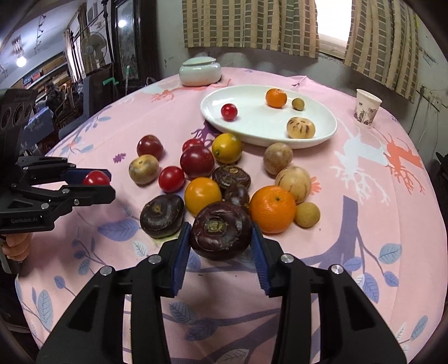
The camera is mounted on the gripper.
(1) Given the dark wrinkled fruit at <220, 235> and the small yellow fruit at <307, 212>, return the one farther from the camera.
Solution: The small yellow fruit
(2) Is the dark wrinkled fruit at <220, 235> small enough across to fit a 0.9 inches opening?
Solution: Nope
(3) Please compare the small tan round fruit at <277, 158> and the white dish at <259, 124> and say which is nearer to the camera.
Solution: The small tan round fruit
